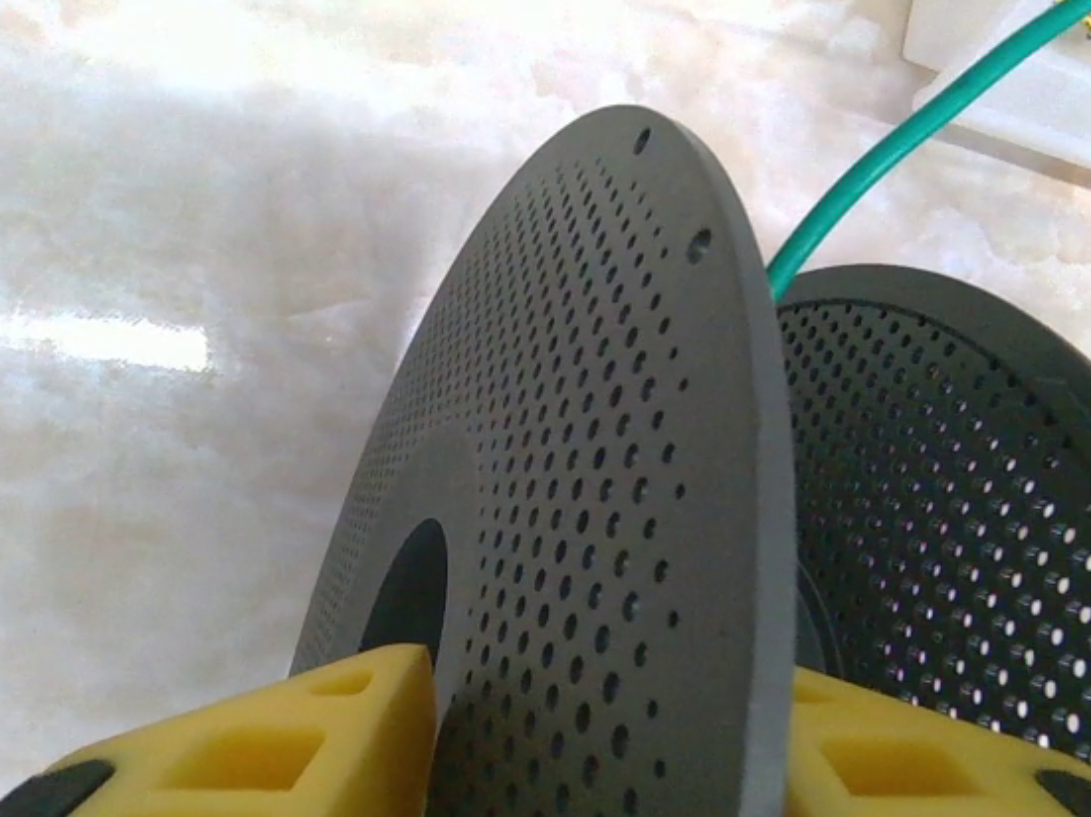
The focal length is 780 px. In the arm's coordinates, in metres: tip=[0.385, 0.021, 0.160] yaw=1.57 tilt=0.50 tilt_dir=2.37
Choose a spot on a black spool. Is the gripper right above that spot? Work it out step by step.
Black spool: pixel (600, 438)
Where the gripper would land: (395, 471)
Gap right in the picture: about 0.001 m
Gap up in the picture: about 0.031 m
Picture right, in the arm's axes = (cos(yaw), sin(yaw)) = (cos(1.57), sin(1.57)) = (0.001, 1.000)
Picture up, in the arm's axes = (-sin(yaw), cos(yaw)) = (-1.000, 0.001)
Move = gap right * picture right + gap up * picture up = 0.001 * (0.001, 1.000) + 0.031 * (-1.000, 0.001) = (-0.031, 0.001) m
Goal = tip + move = (0.385, 0.021) + (-0.031, 0.001) = (0.354, 0.022) m
Distance to move = sqrt((-0.031)^2 + 0.001^2) = 0.031 m
Lined up (within 0.02 m)? 0.031 >= 0.02, so no
